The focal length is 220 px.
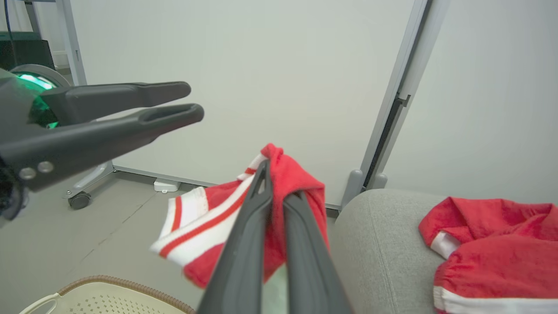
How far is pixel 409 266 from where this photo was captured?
0.906ft

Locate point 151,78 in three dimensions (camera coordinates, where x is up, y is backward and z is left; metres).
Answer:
(0.250, -0.669, 0.399)

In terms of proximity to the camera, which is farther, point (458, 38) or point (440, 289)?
point (458, 38)

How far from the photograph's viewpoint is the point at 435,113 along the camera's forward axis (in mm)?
596

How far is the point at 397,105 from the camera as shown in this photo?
0.613m

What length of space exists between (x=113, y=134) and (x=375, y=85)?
0.633m

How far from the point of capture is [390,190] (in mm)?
456

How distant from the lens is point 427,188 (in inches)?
27.82

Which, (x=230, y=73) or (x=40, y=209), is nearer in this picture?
(x=230, y=73)

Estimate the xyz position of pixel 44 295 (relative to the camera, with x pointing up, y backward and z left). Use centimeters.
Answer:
(-34.2, -48.1, 57.3)

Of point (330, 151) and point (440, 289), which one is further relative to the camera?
point (330, 151)

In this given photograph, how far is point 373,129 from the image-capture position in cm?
64.4

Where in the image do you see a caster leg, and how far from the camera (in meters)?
[83, 196], 0.736 meters

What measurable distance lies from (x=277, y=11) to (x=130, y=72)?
0.499m

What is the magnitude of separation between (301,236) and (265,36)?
61.7 cm

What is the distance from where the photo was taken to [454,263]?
0.722 ft

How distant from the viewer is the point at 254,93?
64.6cm

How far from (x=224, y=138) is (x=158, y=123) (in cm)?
64.5
